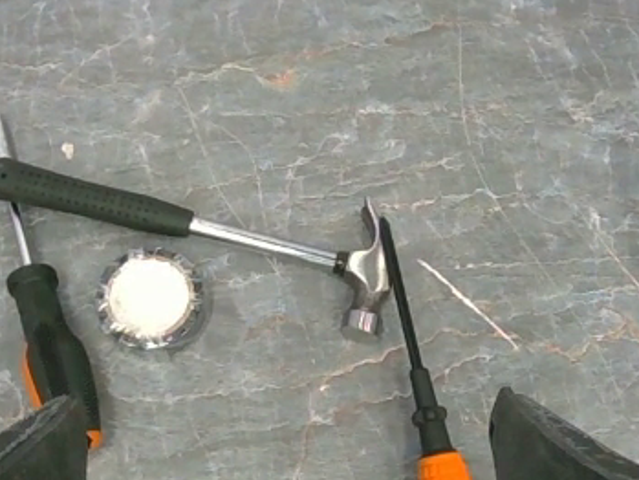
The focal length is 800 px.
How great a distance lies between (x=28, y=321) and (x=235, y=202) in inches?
4.89

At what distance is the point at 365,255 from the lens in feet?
1.324

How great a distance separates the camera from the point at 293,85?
46.4 cm

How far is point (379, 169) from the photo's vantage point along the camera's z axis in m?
0.444

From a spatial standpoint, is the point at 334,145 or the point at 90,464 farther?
the point at 334,145

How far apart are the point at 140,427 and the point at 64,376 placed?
0.150 ft

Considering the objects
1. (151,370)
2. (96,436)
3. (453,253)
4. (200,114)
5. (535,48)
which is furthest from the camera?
(535,48)

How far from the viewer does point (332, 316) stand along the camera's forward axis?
1.332 feet

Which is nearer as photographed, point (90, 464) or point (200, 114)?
point (90, 464)

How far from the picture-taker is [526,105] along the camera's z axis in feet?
1.533

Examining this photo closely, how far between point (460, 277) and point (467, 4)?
179mm

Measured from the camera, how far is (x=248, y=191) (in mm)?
433

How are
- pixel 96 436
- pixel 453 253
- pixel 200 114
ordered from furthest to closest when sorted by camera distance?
pixel 200 114 > pixel 453 253 > pixel 96 436

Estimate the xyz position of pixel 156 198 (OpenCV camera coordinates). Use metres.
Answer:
(-0.088, -0.021, 0.429)

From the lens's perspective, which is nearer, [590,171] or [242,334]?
[242,334]

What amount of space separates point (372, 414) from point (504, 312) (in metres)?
0.089

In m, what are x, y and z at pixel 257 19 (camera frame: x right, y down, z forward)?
(-0.037, -0.129, 0.482)

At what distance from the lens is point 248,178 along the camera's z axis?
43.7 cm

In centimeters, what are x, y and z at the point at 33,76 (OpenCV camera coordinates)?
(-16.3, -9.2, 45.7)

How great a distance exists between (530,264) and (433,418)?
0.354 feet

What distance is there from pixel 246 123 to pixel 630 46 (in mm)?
235

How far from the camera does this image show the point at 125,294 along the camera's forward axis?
0.385m

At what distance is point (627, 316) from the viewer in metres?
0.415
